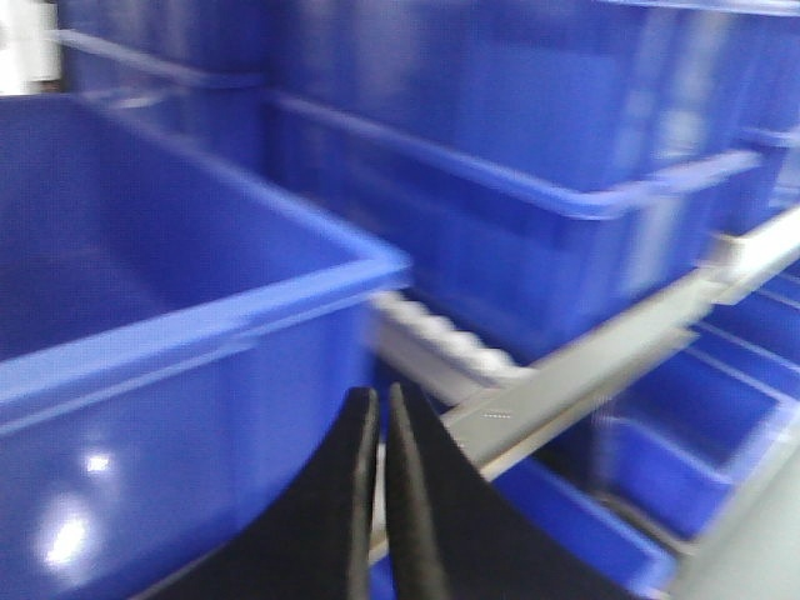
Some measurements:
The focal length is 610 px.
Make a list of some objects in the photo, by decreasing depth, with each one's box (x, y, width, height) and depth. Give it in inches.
1. blue plastic bin: [742, 18, 58, 113]; 30.1 in
2. blue plastic bin: [55, 31, 209, 138]; 30.0 in
3. blue plastic bin: [265, 92, 490, 268]; 22.5 in
4. metal shelf rail: [374, 206, 426, 352]; 22.0 in
5. blue plastic bin: [270, 0, 501, 191]; 19.2 in
6. blue plastic bin: [0, 95, 406, 505]; 10.6 in

